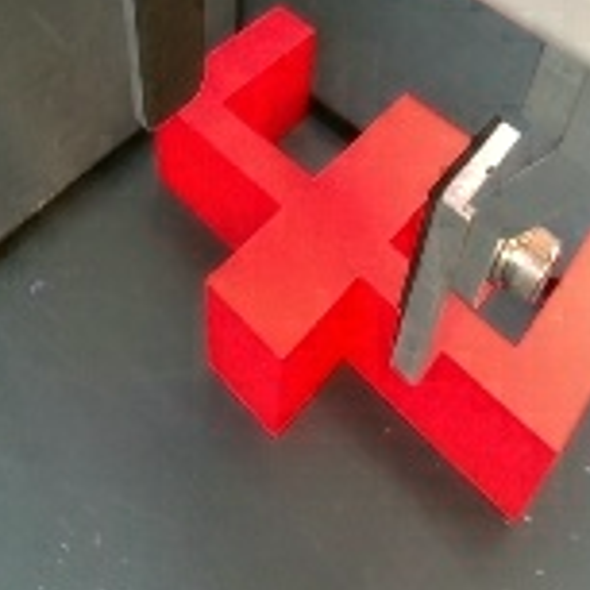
**Question:** Distance of the spot at pixel (256, 453) from the lens?
[A] 18.0cm
[B] 37.6cm
[C] 78.7cm
**Answer:** A

**Question:** For the log: distance between the spot at pixel (5, 379) and the spot at pixel (503, 333)?
[A] 8.3cm
[B] 16.6cm
**Answer:** B

**Question:** Ranking the spot at pixel (264, 32) and the spot at pixel (17, 144) by distance from the camera, which comes out farther?
[A] the spot at pixel (264, 32)
[B] the spot at pixel (17, 144)
**Answer:** A

**Question:** Please report the distance between the lens and the spot at pixel (549, 291).
[A] 35.0cm
[B] 14.0cm
[C] 22.1cm
[D] 8.8cm
**Answer:** C

